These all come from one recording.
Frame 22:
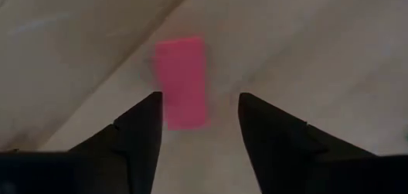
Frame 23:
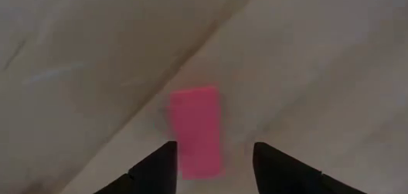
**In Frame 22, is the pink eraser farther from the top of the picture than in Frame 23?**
no

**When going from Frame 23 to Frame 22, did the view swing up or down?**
down

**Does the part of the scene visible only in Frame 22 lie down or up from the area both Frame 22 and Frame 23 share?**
down

